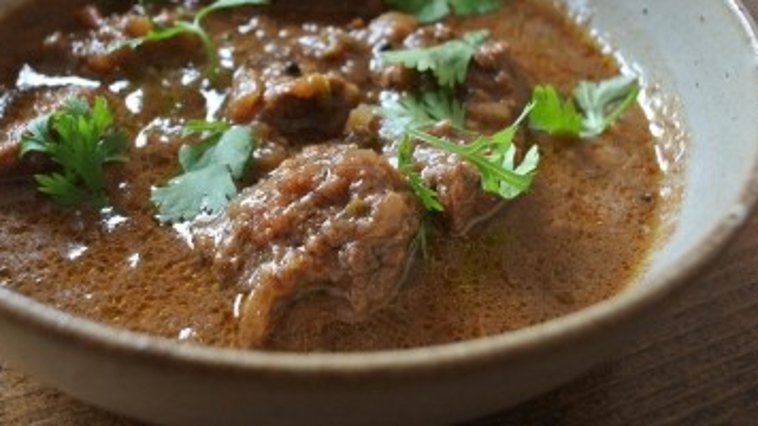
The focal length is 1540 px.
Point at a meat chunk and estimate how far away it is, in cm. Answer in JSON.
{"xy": [314, 239], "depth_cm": 26.4}
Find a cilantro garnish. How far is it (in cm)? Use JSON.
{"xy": [205, 11], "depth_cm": 32.0}
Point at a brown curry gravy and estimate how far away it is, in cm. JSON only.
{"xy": [190, 301], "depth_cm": 26.3}
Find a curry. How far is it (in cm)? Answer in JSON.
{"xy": [292, 152], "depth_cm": 29.4}
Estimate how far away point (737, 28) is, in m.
0.279
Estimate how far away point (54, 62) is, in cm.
31.4
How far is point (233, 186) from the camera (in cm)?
27.9
